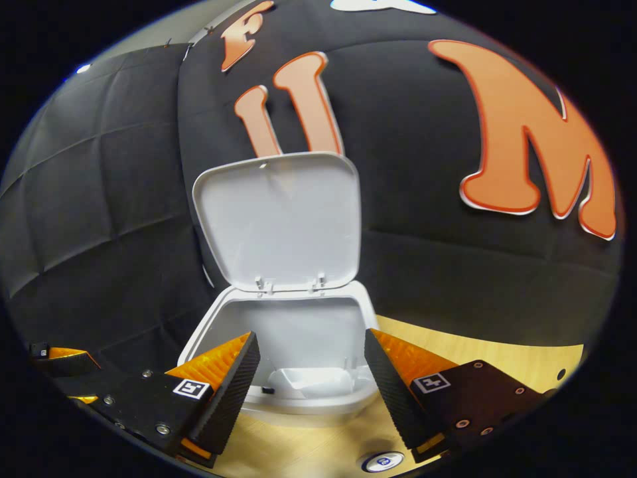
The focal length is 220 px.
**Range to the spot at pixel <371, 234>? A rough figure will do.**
43 cm.

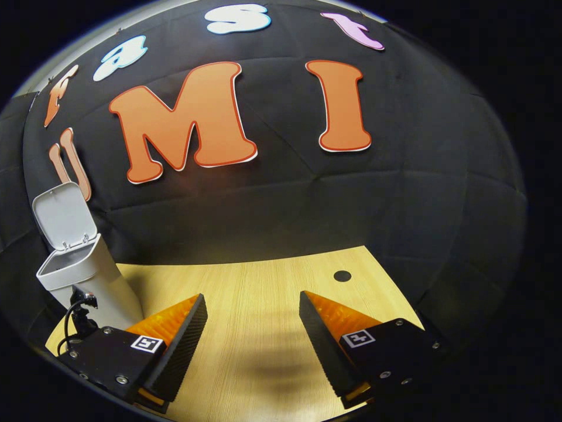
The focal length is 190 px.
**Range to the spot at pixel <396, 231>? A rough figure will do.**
67 cm.

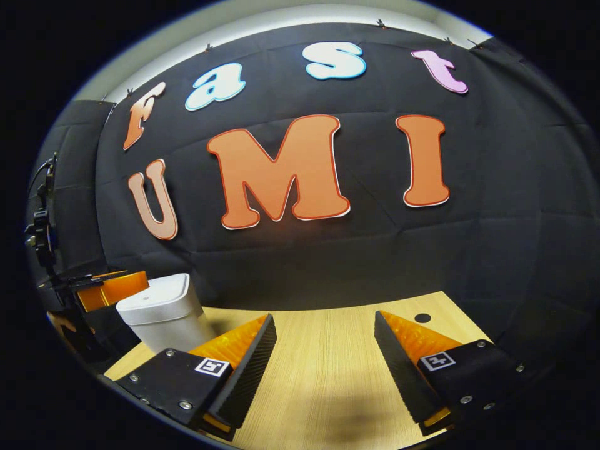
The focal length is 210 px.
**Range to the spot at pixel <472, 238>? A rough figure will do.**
52 cm.

